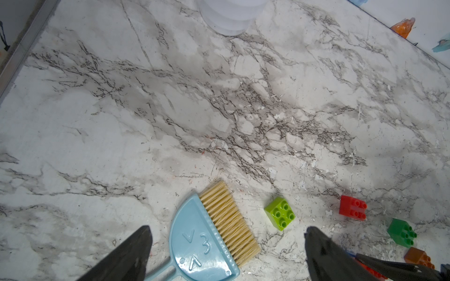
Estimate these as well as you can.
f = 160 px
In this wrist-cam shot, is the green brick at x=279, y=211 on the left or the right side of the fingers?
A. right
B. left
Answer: A
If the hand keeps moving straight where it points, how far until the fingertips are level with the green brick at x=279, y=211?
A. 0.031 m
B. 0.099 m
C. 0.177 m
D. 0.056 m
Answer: B
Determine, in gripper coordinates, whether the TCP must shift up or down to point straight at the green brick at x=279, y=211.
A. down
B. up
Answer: A
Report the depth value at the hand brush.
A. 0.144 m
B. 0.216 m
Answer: B
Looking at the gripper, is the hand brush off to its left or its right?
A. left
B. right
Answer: A
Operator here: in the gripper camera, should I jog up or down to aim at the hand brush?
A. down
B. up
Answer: A
